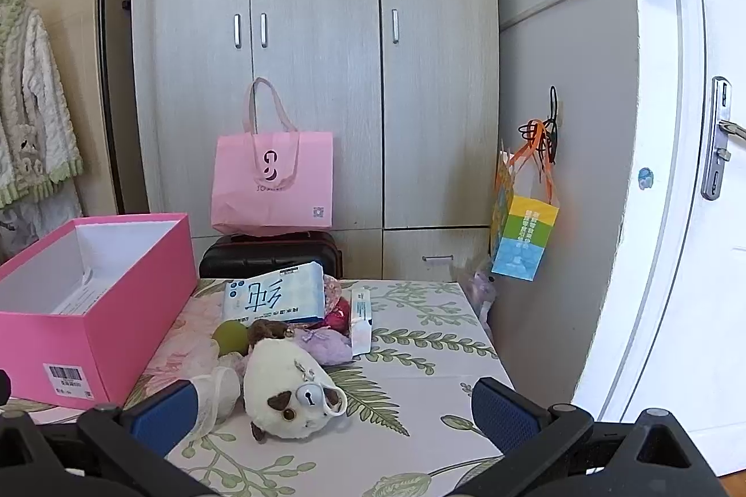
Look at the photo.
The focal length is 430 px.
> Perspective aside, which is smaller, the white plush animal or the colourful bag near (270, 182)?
white plush animal
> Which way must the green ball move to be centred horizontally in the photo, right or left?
right
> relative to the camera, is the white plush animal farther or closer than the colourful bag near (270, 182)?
closer
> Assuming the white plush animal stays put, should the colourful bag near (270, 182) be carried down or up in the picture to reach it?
down
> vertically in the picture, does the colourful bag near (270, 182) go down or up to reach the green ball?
down
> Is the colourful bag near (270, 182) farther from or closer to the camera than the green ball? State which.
farther
